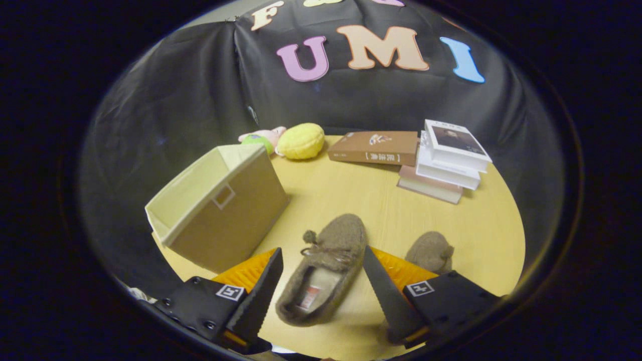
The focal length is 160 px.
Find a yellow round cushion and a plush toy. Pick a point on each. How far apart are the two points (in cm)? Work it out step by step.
Yellow round cushion: pixel (302, 141), depth ≈ 51.2 cm
Plush toy: pixel (262, 137), depth ≈ 57.8 cm
Offset across the image ≈ 17.7 cm
Depth offset = 57.8 − 51.2 = 6.6 cm
Straight-line distance = √(offset across the image² + depth offset²) = √(17.7² + 6.6²) = 18.9 cm
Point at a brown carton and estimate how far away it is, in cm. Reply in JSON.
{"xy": [371, 147], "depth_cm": 46.0}
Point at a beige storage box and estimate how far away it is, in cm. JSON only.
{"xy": [214, 211], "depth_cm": 20.9}
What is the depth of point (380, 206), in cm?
35.0
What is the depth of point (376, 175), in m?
0.432
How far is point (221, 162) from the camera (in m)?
0.393
